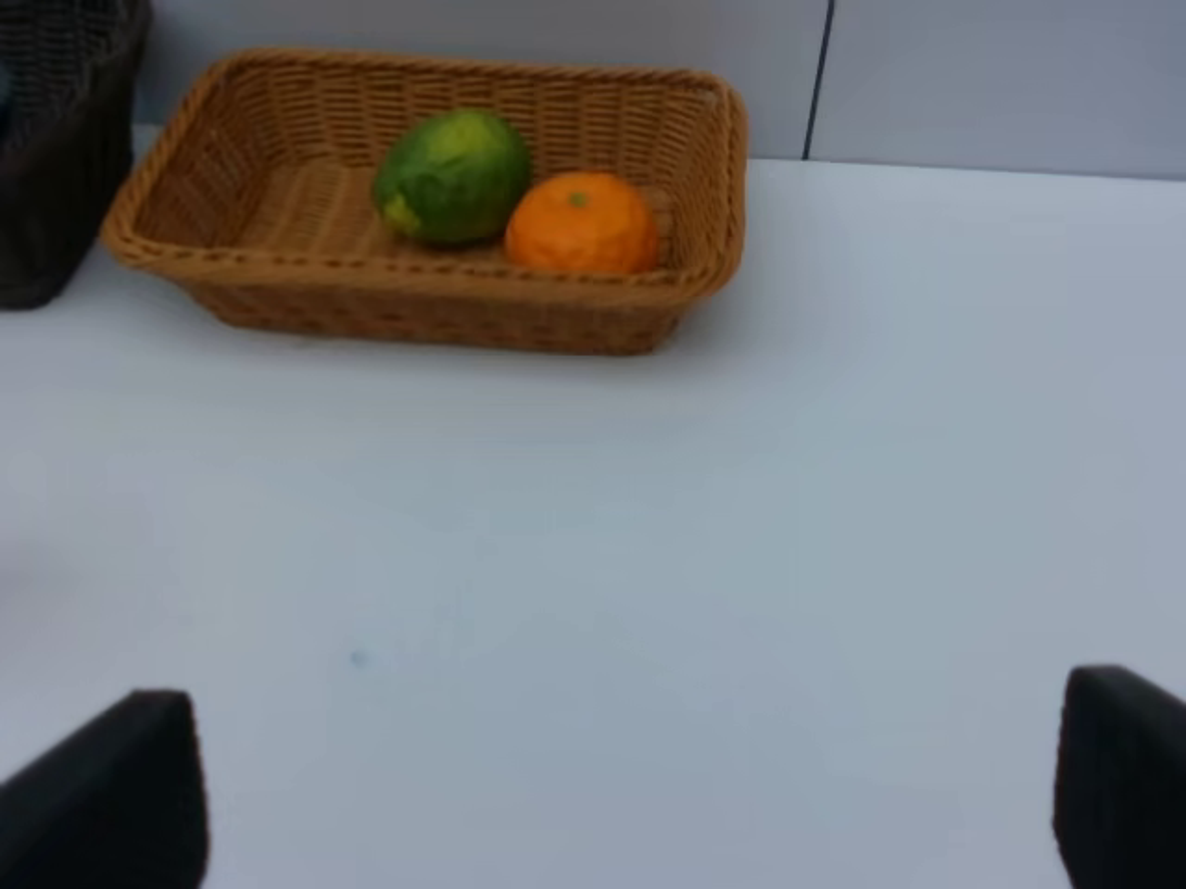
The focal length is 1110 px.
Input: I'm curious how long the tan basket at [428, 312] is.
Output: ~300 millimeters.
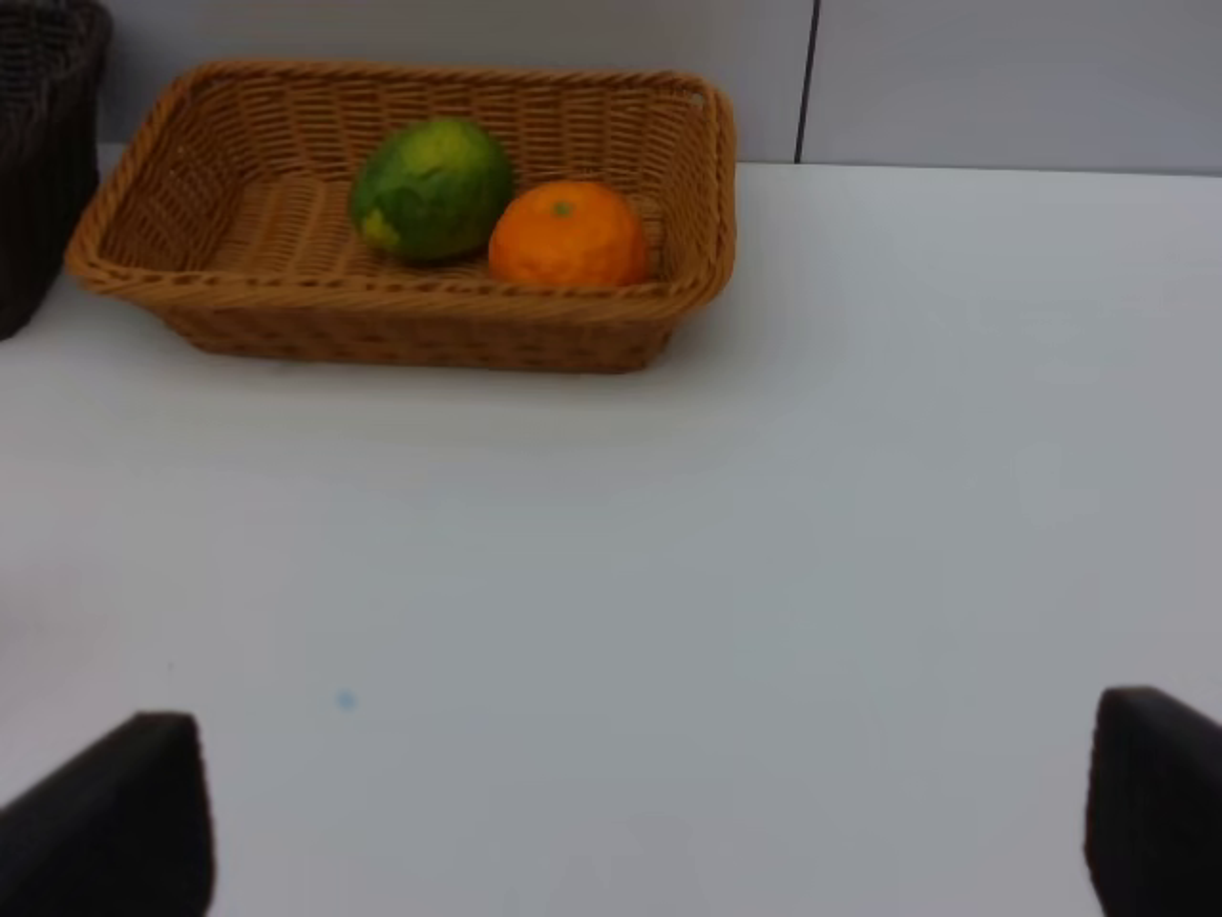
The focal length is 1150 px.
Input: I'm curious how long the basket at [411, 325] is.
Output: ~300 millimeters.
